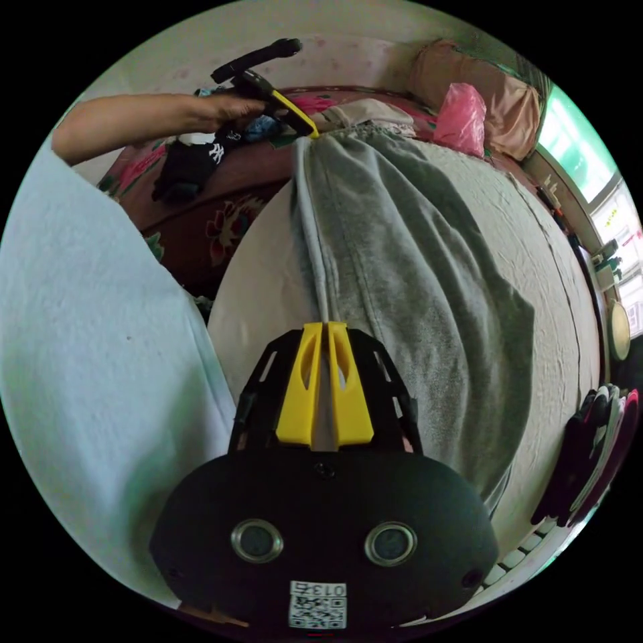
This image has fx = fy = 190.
[INFO] gray pants position in the image: (402,281)
[INFO] true distance the spot at pixel (282,283) to the spot at pixel (444,356): 227 millimeters
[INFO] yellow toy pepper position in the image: not visible
[INFO] distance camera to the spot at pixel (385,338): 206 millimeters
